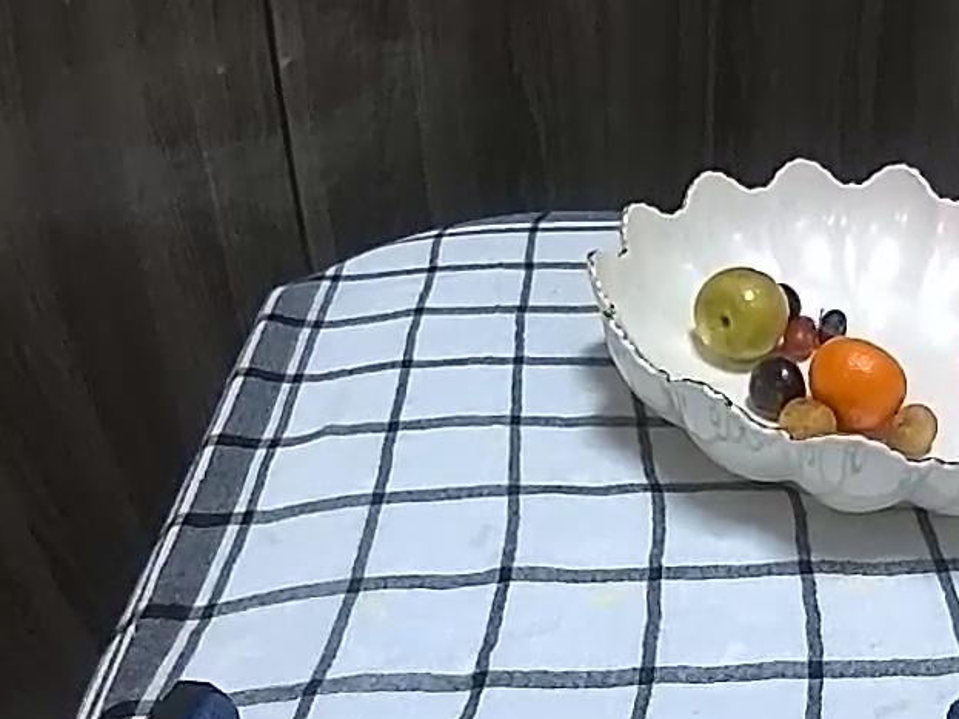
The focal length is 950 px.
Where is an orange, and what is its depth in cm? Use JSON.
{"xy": [855, 381], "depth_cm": 42.1}
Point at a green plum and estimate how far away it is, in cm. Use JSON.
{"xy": [736, 311], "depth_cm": 46.6}
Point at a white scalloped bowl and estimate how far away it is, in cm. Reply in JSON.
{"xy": [915, 264], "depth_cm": 53.5}
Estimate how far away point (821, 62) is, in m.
0.774
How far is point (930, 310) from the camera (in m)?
0.524
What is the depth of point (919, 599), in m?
0.363
